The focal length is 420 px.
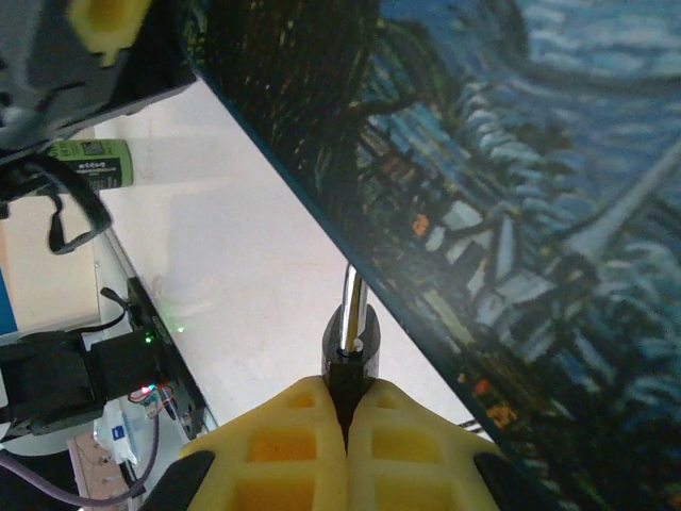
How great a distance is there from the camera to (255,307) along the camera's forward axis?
26.6cm

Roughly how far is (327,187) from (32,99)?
2.06 inches

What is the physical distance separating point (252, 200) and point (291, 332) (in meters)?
0.079

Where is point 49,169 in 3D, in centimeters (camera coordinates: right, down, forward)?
(-8.4, -2.5, 12.1)

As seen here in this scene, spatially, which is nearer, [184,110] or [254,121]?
[254,121]

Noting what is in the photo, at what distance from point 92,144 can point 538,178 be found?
0.463 m

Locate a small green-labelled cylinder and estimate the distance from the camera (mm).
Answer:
[93, 163], 404 mm

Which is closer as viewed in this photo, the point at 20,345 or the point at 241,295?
the point at 241,295

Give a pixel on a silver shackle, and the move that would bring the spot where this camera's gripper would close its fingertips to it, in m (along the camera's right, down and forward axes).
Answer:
(353, 290), offset (0.002, -0.027, -0.013)

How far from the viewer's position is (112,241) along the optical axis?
0.572 metres

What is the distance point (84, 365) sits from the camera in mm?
394

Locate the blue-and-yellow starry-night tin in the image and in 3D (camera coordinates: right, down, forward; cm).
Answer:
(512, 191), at (1.7, -0.6, 4.1)

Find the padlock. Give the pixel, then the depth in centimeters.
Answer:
(349, 353), 8.4 centimeters

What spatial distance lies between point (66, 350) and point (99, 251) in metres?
0.310

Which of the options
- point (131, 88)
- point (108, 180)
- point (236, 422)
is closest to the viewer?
point (236, 422)

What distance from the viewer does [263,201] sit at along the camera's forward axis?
23.2 centimetres

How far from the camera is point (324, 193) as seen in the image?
0.208 ft

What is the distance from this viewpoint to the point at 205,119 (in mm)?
268

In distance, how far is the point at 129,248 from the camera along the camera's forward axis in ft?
1.651

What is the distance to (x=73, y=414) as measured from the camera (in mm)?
382

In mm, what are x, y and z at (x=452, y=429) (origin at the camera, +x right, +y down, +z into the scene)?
(20, 30, 71)
